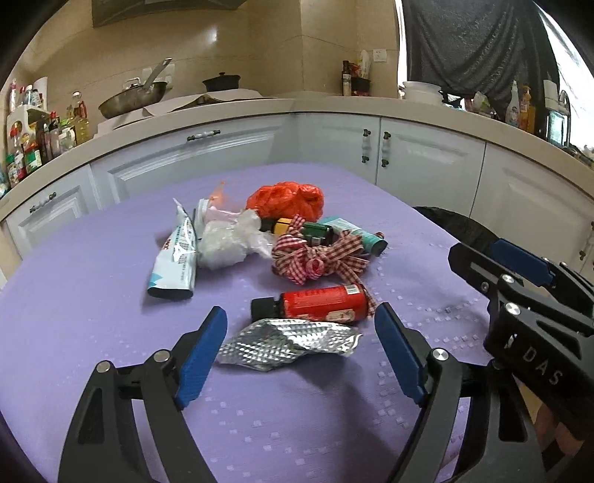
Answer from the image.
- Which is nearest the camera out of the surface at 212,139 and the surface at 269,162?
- That's the surface at 212,139.
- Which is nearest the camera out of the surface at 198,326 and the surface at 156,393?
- That's the surface at 156,393.
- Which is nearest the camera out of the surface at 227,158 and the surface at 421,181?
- That's the surface at 421,181.
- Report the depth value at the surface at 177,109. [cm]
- Looks like 56.2 centimetres.
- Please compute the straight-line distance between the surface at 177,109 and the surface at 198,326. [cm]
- Around 74.3 centimetres.
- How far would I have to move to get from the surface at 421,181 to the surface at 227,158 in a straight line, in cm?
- Close to 65.8 centimetres.
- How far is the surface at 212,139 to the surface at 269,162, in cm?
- 27.1 centimetres
